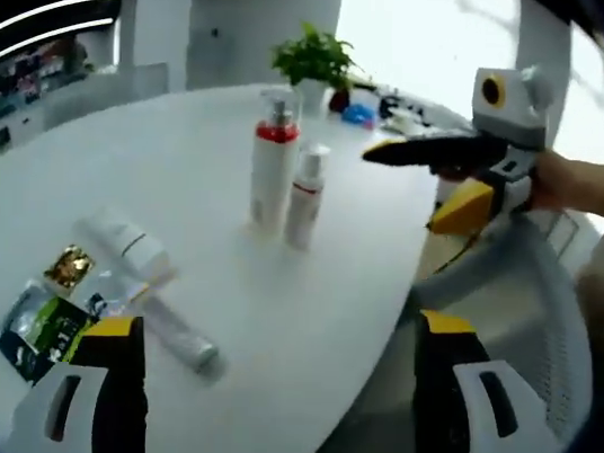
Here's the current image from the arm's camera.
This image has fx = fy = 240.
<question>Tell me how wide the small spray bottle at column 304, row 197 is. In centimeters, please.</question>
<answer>3.0 cm.</answer>
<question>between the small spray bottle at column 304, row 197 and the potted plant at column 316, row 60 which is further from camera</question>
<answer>The potted plant.</answer>
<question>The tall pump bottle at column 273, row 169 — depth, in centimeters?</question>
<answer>24.7 cm.</answer>
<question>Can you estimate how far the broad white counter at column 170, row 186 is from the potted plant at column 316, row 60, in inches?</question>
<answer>30.4 in.</answer>
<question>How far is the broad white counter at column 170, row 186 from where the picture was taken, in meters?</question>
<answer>0.358 m.</answer>
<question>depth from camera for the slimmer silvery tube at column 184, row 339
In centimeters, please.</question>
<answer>15.5 cm.</answer>
